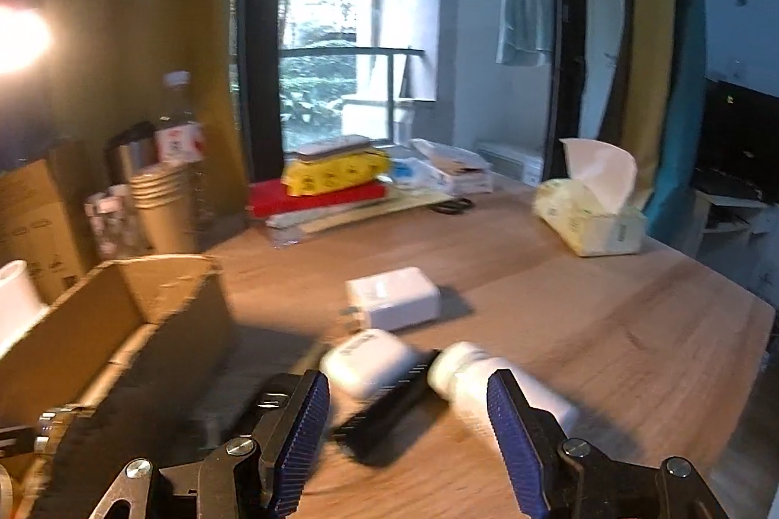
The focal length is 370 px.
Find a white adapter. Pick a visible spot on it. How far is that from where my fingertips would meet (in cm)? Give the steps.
Where the fingertips would meet: at (408, 381), depth ≈ 12.9 cm
White adapter: at (395, 296), depth ≈ 26.3 cm
Forward = object depth - fingertip depth = 26.3 - 12.9 = 13.4 cm
Right of the fingertips ≈ -0.8 cm
Down from the fingertips ≈ -2.5 cm
Straight-line distance = √(forward² + right² + down²) = √(13.4² + (-0.8)² + (-2.5)²) = 13.7 cm
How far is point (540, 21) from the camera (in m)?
1.350
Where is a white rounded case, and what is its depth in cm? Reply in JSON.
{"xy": [369, 361], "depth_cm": 21.4}
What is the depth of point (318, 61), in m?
2.193
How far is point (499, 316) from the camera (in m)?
0.284
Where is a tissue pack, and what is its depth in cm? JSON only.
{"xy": [591, 219], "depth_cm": 34.0}
